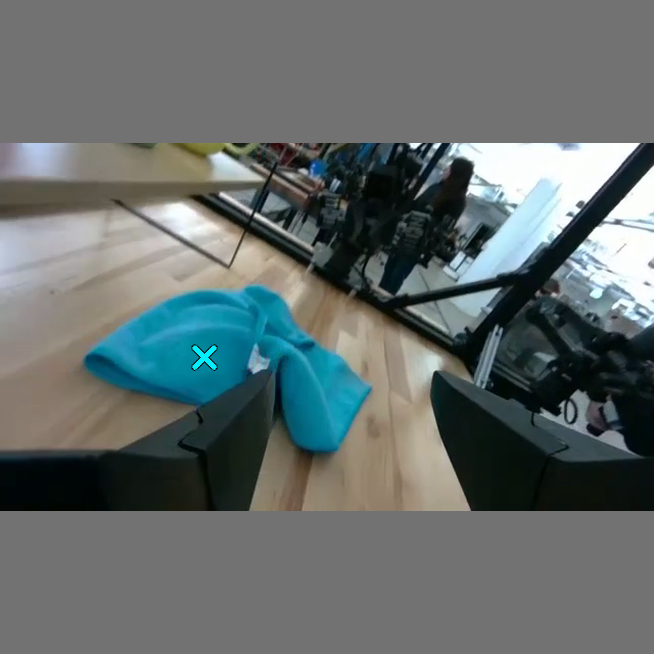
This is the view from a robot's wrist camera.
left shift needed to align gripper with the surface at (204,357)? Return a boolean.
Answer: true
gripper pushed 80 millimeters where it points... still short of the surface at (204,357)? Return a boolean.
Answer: true
